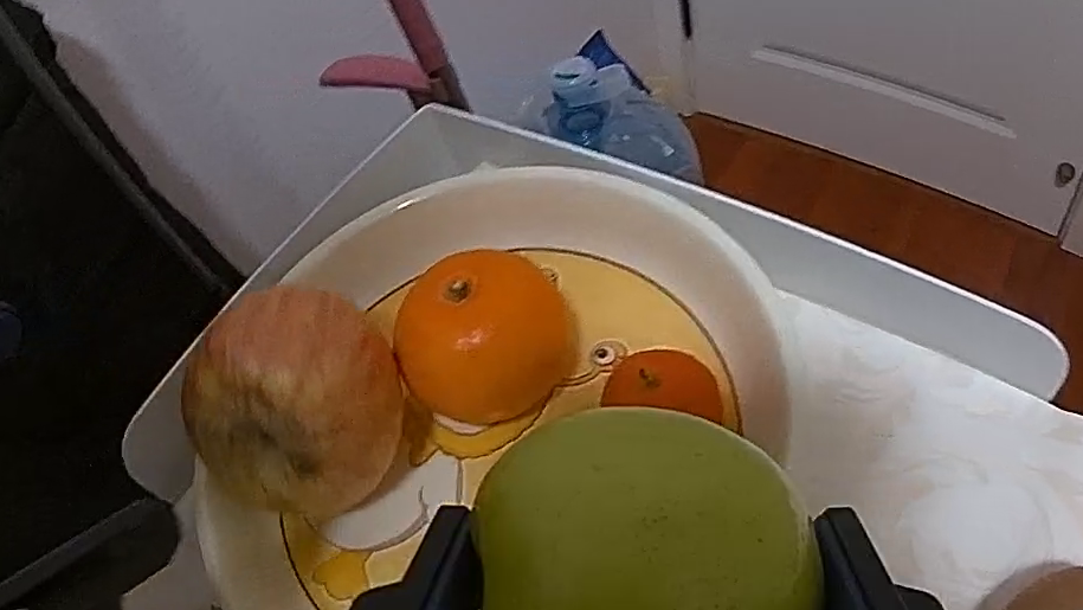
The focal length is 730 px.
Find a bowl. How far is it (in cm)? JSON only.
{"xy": [642, 268], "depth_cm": 25.7}
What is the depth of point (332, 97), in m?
0.735
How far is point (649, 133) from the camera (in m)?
0.841
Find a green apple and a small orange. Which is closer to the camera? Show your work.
Green apple: pixel (649, 551), depth ~ 9.0 cm
Small orange: pixel (484, 327), depth ~ 20.8 cm
Compare the depths: 9.0 < 20.8
Closer: green apple
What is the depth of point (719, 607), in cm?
8.9
